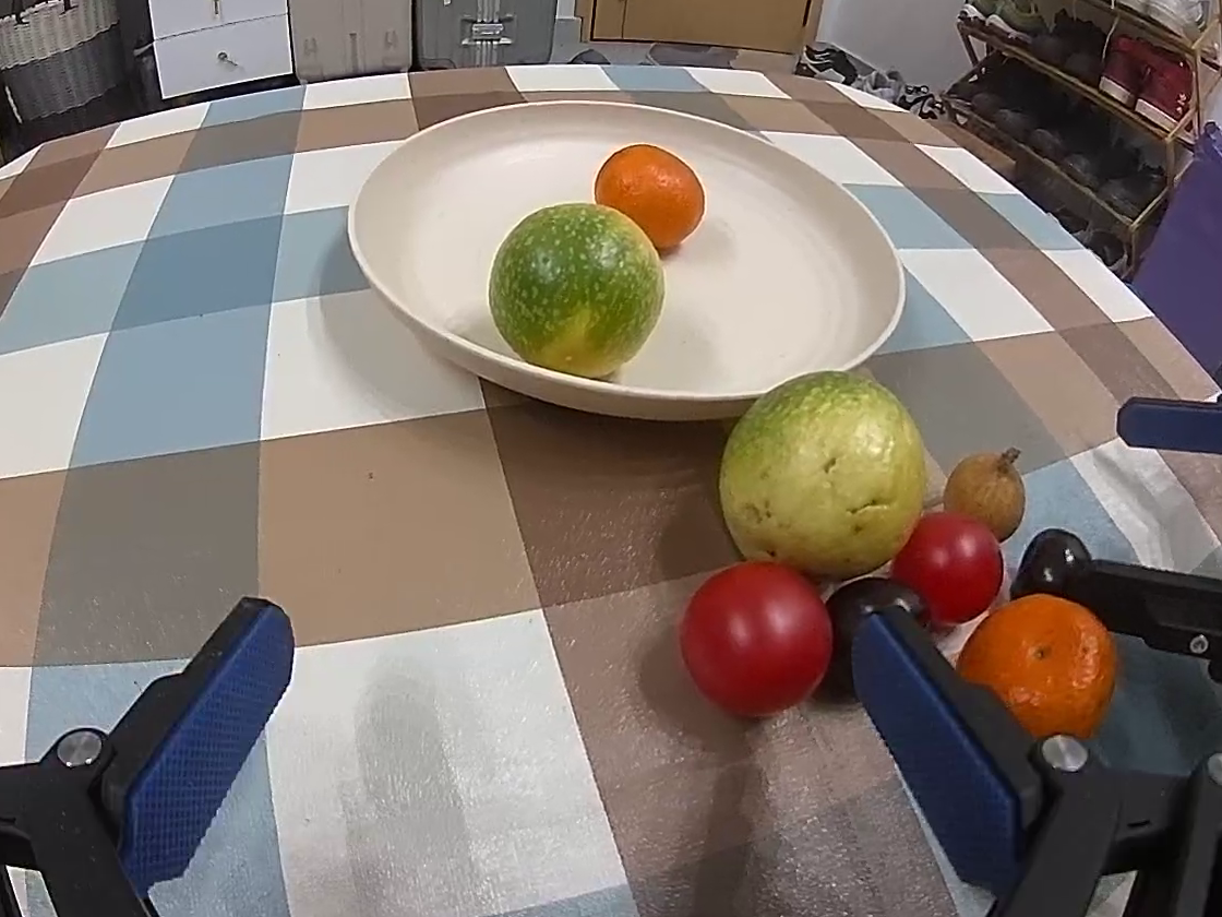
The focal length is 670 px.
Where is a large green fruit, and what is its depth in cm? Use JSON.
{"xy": [574, 290], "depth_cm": 16.2}
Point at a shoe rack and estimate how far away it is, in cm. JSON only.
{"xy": [1119, 222], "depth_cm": 104.3}
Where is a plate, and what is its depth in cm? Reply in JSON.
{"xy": [786, 286], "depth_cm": 24.4}
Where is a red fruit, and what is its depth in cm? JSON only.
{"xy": [755, 631], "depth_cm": 12.0}
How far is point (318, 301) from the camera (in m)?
0.22
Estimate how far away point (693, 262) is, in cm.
24.7
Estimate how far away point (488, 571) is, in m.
0.15
